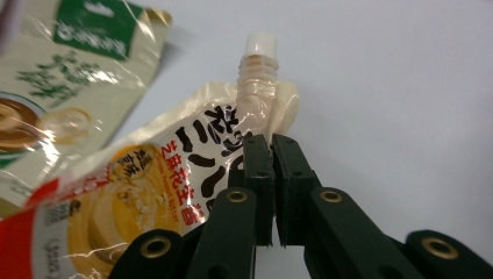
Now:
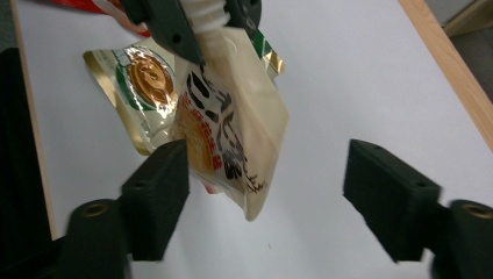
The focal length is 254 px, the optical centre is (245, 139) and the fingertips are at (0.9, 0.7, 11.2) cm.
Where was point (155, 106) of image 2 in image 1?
[19, 152]
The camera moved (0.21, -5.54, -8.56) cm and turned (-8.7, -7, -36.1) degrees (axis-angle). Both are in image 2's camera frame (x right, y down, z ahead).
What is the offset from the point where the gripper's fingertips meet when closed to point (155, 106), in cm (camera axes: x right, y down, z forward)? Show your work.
Match in image 1: (19, 152)
Lens distortion: small
Without the rotation = (19, 152) rotated by (8.7, 7, 36.1) degrees = (104, -4)
Parallax in y = -4 - 106 = -110 px
Pixels from centre = -4 - 139 = -143 px
Depth = (focal length * move down - pixels from centre * move ahead) / parallax = (254 * (-5.54) - (-143) * (-8.56)) / (-110) = (-1407.16 - 1224.08) / (-110) = -2631.24 / (-110) = 23.9 cm
Right of the camera = (x - centre x) * depth / focal length = (155 - 245) * 23.9 / 254 = -8.5 cm
Down from the camera = (y - centre y) * depth / focal length = (106 - 139) * 23.9 / 254 = -3.1 cm
From the fingertips = (right, down, depth) - fingertips = (-8.5, -3.1, 23.9) - (0.9, 0.7, 11.2) = (-9.4, -3.8, 12.7) cm
Would closing now pinch that exact spot? no
